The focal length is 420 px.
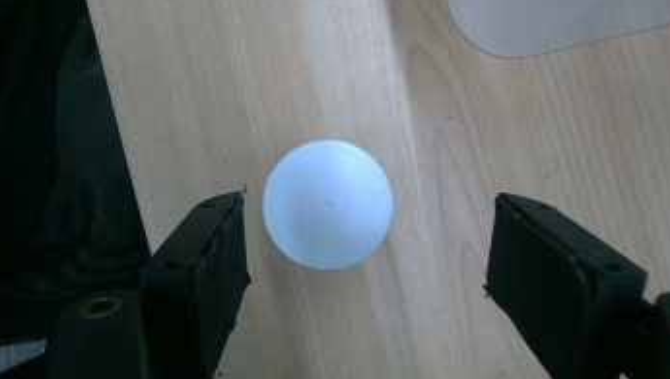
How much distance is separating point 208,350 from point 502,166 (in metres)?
0.15

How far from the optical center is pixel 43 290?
31.7 centimetres

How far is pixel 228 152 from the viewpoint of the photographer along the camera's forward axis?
184mm

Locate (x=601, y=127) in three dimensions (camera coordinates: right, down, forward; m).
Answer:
(0.118, -0.028, 0.188)

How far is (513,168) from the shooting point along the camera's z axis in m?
0.19

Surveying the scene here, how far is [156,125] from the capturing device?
18.4 cm

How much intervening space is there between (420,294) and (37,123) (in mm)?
238

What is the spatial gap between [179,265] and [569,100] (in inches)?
7.21

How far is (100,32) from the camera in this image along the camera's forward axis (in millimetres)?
184

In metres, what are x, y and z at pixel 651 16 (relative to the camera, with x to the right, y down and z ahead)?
(0.141, -0.077, 0.189)

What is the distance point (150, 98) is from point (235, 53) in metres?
0.04

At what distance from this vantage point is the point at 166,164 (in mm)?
184

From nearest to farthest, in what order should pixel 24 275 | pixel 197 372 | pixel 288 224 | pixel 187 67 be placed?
pixel 197 372
pixel 288 224
pixel 187 67
pixel 24 275

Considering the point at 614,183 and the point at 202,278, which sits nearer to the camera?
the point at 202,278

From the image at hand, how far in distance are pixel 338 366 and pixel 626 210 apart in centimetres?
14.5

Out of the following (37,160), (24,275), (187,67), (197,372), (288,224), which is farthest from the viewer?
(24,275)

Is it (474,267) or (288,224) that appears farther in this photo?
(474,267)

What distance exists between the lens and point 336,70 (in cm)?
18.6

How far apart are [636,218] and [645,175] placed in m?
0.02

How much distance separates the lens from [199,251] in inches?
2.91

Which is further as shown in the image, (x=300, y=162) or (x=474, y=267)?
(x=474, y=267)

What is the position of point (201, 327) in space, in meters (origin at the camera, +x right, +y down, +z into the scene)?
(-0.023, 0.023, 0.070)

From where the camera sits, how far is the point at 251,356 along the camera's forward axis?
18.4 centimetres
